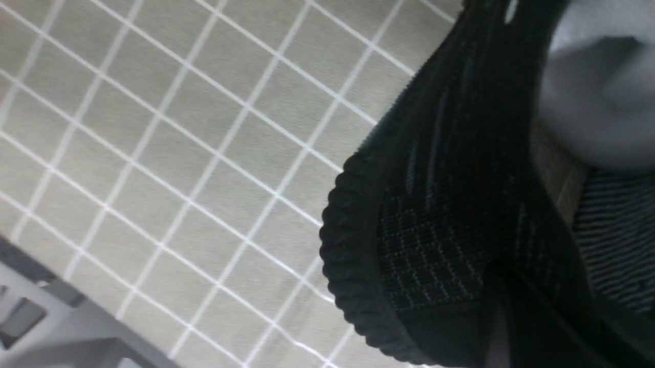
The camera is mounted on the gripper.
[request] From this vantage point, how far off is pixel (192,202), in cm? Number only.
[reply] 32.8
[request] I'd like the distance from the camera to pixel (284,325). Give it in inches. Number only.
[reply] 13.2
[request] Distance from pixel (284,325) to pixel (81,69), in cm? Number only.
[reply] 23.6
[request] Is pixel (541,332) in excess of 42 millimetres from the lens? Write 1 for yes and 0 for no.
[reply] 1
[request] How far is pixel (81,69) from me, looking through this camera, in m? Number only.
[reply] 0.337
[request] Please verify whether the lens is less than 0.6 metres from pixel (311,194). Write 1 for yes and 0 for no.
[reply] 1
